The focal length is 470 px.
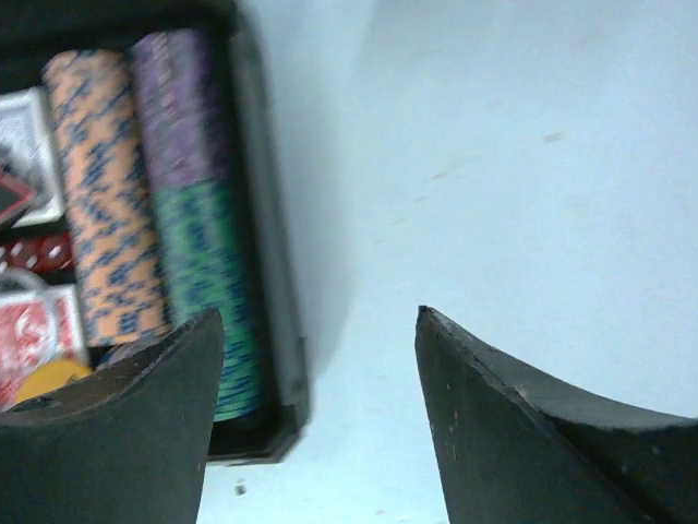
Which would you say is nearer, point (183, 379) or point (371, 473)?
point (183, 379)

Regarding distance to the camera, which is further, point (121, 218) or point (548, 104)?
point (548, 104)

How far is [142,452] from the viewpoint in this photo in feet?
0.253

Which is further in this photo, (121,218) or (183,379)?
(121,218)

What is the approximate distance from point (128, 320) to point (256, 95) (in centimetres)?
12.0

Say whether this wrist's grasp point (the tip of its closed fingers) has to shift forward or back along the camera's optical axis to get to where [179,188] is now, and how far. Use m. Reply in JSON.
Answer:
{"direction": "forward", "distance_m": 0.058}

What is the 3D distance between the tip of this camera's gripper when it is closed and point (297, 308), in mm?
107

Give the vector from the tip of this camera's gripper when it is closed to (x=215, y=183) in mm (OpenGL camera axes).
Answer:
(-52, 53, -63)

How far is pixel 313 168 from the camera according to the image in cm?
24.8

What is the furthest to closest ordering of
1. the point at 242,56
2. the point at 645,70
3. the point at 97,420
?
the point at 645,70, the point at 242,56, the point at 97,420

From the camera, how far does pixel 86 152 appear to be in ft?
0.682

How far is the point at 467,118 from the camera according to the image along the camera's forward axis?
242mm

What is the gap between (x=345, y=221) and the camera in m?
0.249

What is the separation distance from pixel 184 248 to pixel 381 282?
0.102 metres

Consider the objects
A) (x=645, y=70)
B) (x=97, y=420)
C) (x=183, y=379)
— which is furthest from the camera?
(x=645, y=70)

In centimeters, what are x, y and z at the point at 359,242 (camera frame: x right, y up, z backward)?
(0.5, 1.0, -24.9)

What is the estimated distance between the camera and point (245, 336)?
0.712 feet

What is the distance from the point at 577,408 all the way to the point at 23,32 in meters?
0.257

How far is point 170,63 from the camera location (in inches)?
8.02

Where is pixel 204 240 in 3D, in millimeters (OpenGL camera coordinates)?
(-65, 10, -209)

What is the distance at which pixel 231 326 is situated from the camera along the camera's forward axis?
8.40 inches

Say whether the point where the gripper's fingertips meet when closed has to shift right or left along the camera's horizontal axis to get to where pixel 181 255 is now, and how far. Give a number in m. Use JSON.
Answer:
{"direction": "left", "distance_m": 0.066}

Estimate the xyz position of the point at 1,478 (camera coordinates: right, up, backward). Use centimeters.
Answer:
(-3.7, -2.3, -4.8)

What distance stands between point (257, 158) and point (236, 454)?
133 millimetres

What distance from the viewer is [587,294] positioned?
0.801 feet

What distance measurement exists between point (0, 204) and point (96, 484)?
225 millimetres
